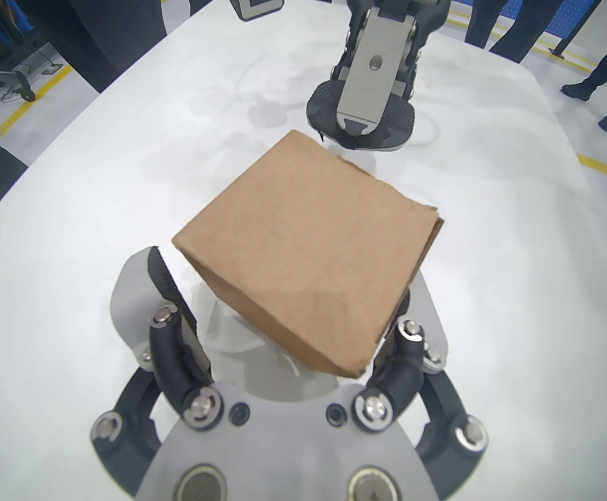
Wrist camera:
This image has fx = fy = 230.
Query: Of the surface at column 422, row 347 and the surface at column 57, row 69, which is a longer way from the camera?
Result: surface at column 57, row 69
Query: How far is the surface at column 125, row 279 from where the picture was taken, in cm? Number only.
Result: 8.6
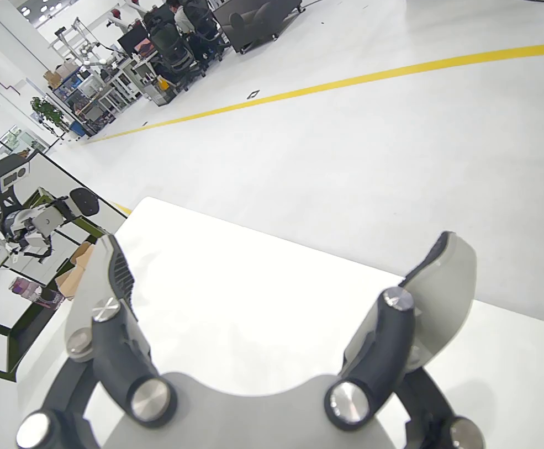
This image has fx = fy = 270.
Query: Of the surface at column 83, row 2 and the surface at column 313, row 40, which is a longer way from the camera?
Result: surface at column 83, row 2
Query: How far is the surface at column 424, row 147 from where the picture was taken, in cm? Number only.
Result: 118.7
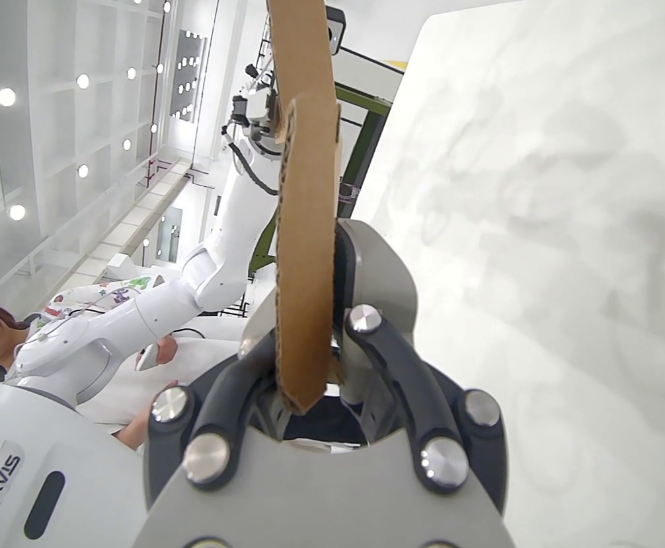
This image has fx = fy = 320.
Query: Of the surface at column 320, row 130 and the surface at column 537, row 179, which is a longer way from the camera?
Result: surface at column 537, row 179
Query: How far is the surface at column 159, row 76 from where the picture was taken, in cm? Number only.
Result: 586.7
